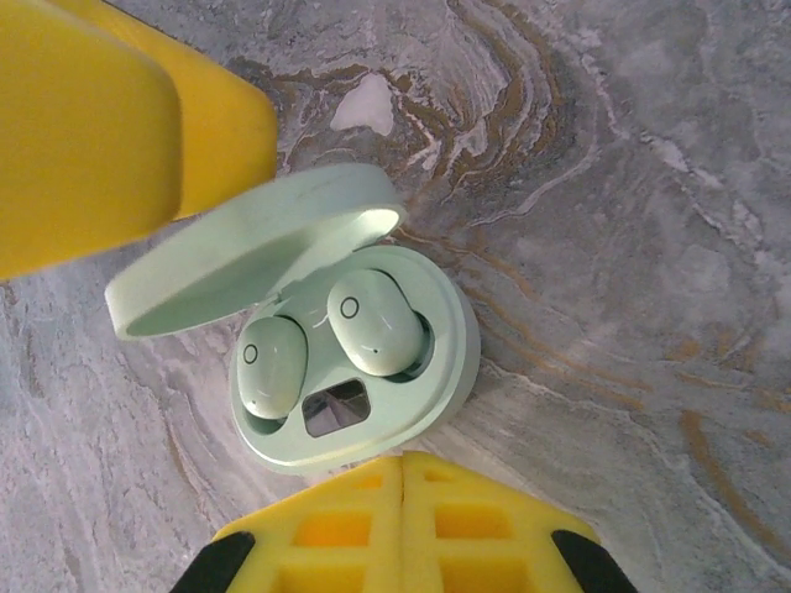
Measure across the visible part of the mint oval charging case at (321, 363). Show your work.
Actual size ≈ 5.0 cm
Edges: (219, 206), (380, 452)
Size in pixels = √((380 - 219)² + (452 - 206)²) = 294 px
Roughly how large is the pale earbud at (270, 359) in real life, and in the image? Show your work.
Actual size ≈ 2.1 cm
Edges: (264, 418), (276, 316)
Size in pixels = √((276 - 264)² + (418 - 316)²) = 103 px
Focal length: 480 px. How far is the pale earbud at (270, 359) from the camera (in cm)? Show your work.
Distance from the camera = focal length · actual size / size in pixels = 480 · 2.1 / 103 = 9.8 cm
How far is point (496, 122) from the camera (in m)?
0.11
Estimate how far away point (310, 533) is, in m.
0.07
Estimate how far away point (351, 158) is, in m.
0.13
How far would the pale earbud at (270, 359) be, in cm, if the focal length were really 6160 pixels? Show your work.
Distance from the camera = focal length · actual size / size in pixels = 6160 · 2.1 / 103 = 125.6 cm
